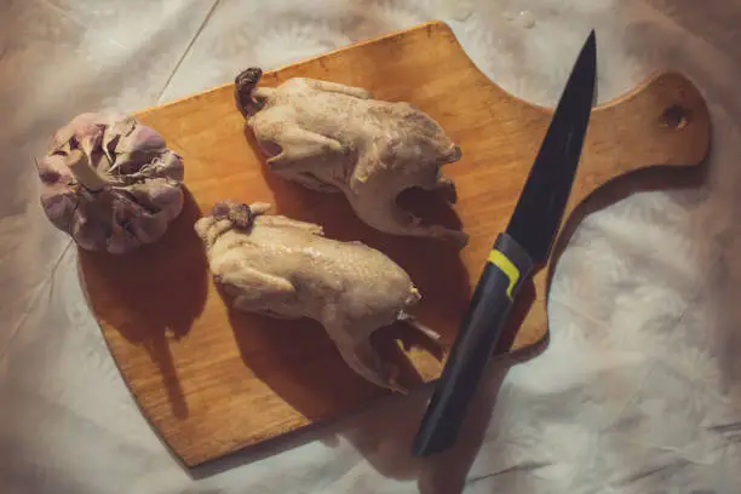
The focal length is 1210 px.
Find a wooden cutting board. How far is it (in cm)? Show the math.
Position in the image: (298, 361)
Opposite edges: (119, 366), (681, 75)
Apparent span = √((681 − 119)² + (366 − 75)²) = 633 px
Actual span ≈ 32.1 cm
Depth = focal length × actual span / apparent span = 1210 × 32.1 / 633 = 61.4 cm
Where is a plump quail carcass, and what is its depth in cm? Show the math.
Position in the image: (309, 281)
Opposite edges: (200, 218), (435, 339)
Apparent span = √((435 − 200)² + (339 − 218)²) = 264 px
Actual span ≈ 12.6 cm
Depth = focal length × actual span / apparent span = 1210 × 12.6 / 264 = 57.8 cm
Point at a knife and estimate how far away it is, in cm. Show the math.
Position in the image: (513, 256)
Opposite edges: (426, 455), (593, 30)
Apparent span = √((593 − 426)² + (455 − 30)²) = 457 px
Actual span ≈ 22.7 cm
Depth = focal length × actual span / apparent span = 1210 × 22.7 / 457 = 60.1 cm
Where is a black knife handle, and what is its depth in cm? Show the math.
Position in the image: (472, 346)
Opposite edges: (424, 455), (516, 242)
Apparent span = √((516 − 424)² + (455 − 242)²) = 232 px
Actual span ≈ 11.4 cm
Depth = focal length × actual span / apparent span = 1210 × 11.4 / 232 = 59.5 cm
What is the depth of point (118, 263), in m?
0.61
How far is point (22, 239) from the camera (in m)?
0.63
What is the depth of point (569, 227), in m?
0.64
